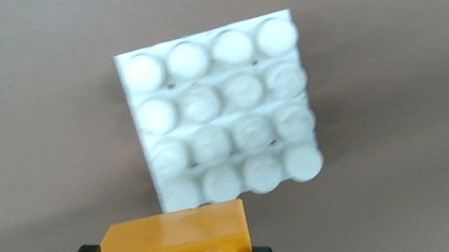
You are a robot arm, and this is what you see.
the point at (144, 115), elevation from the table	19 mm
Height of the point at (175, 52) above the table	18 mm
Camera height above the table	298 mm
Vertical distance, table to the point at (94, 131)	0 mm
